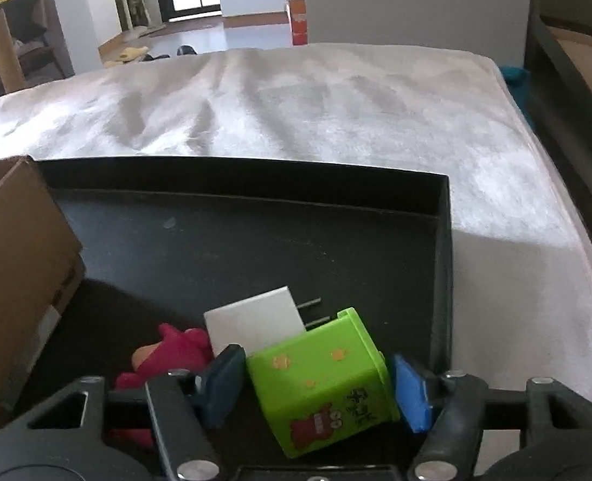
Compute the depth of the point at [471, 1] in camera coordinates. Round it. Say it as you would aloud.
Answer:
one hundred nineteen centimetres
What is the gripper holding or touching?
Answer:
It has a small bright green box between its fingers.
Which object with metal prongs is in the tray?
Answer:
A white plug adapter
Between the red toy at [177, 350] and the point at [256, 413], how far is it? Round it. Say it as you would aloud.
Answer:
five centimetres
What distance separates the green box at [318, 410] from the black tray at [253, 236]? Round it. Say it as you would aloud.
Answer:
sixteen centimetres
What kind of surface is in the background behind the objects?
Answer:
A large surface covered with a pale, wrinkled cloth.
Could you estimate how far the white plug at [253, 320] is from the camera? Round it. Say it as you would aloud.
Answer:
twenty centimetres
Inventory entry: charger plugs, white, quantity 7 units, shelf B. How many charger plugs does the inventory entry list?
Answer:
7 units
